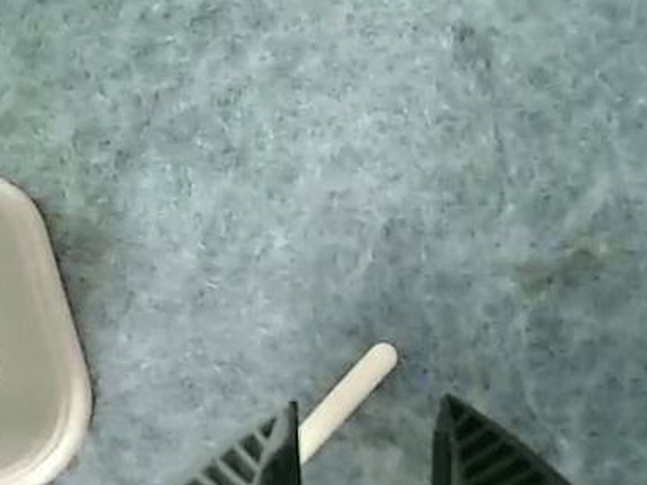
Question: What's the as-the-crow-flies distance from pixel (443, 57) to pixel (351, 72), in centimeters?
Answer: 1.9 centimeters

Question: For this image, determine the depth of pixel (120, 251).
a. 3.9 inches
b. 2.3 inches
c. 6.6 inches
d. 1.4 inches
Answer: c.

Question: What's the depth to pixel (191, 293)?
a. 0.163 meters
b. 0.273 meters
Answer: a.

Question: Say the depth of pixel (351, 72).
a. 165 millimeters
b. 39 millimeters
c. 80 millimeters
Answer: a.

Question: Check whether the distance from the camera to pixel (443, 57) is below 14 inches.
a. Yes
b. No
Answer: a.

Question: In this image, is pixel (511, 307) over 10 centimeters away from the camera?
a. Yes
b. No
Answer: a.

